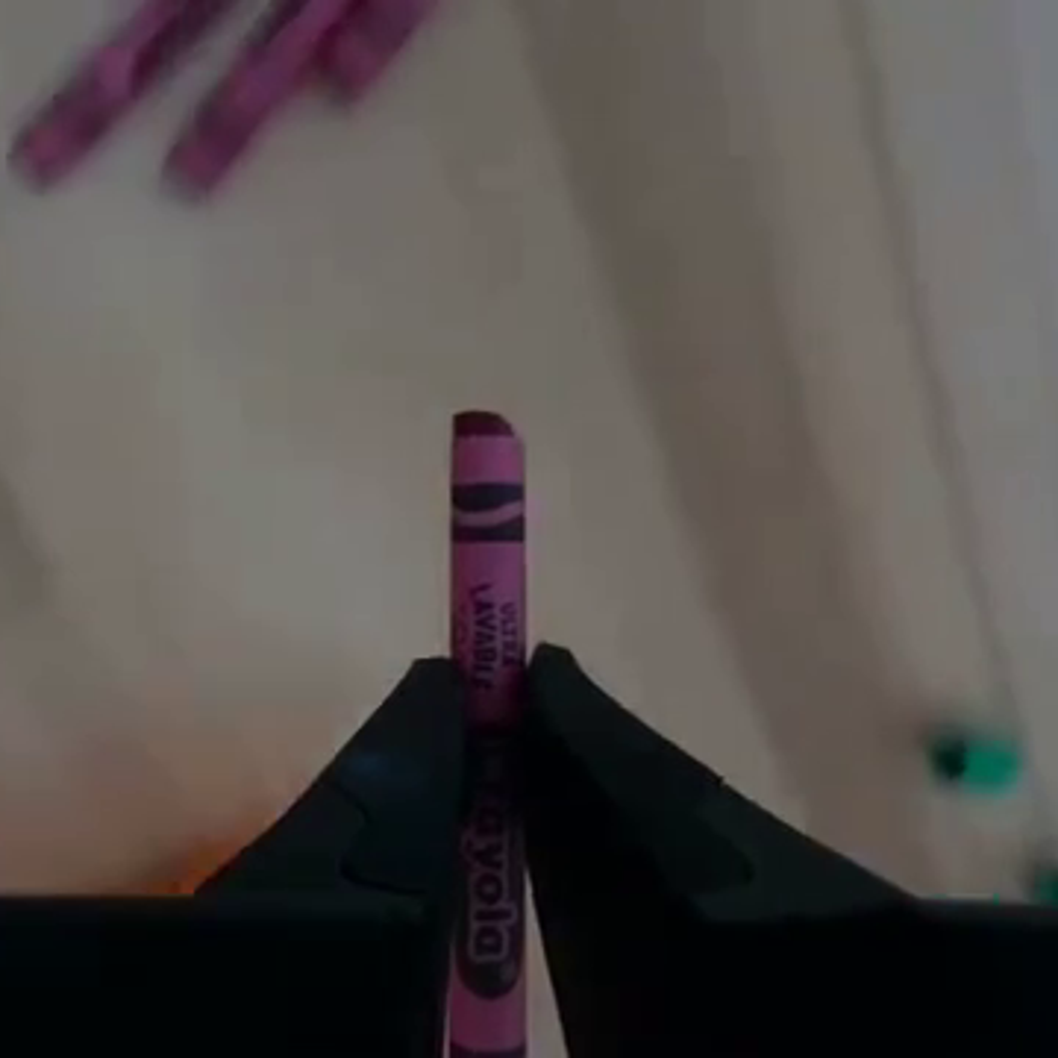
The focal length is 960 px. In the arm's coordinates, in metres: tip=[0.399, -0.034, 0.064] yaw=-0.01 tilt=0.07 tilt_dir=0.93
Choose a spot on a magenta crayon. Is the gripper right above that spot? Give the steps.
Magenta crayon: pixel (489, 454)
Spot straight below the gripper: (437, 524)
Gap right in the image ≈ -0.001 m
Gap up in the image ≈ 0.029 m
Image right, in the arm's axes = (cos(yaw), sin(yaw)) = (cos(-0.01), sin(-0.01)) = (1.000, -0.010)
Image up, in the arm's axes = (-sin(yaw), cos(yaw)) = (0.010, 1.000)
Move = gap right × image right + gap up × image up = -0.001 × (1.000, -0.010) + 0.029 × (0.010, 1.000) = (-0.001, 0.029) m
New position = tip + move = (0.399, -0.034) + (-0.001, 0.029) = (0.398, -0.005) m
Length of the move = √((-0.001)² + 0.029²) = 0.029 m
Lined up (within 0.02 m)? 0.029 ≥ 0.02, so no
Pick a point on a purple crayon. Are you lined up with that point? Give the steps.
Purple crayon: pixel (280, 54)
Spot straight below the gripper: (437, 524)
Gap right in the image ≈ -0.026 m
Gap up in the image ≈ 0.076 m
Image right, in the arm's axes = (cos(yaw), sin(yaw)) = (cos(-0.01), sin(-0.01)) = (1.000, -0.010)
Image up, in the arm's axes = (-sin(yaw), cos(yaw)) = (0.010, 1.000)
Move = gap right × image right + gap up × image up = -0.026 × (1.000, -0.010) + 0.076 × (0.010, 1.000) = (-0.025, 0.076) m
New position = tip + move = (0.399, -0.034) + (-0.025, 0.076) = (0.374, 0.042) m
Length of the move = √((-0.025)² + 0.076²) = 0.080 m
Lined up (within 0.02 m)? 0.080 ≥ 0.02, so no
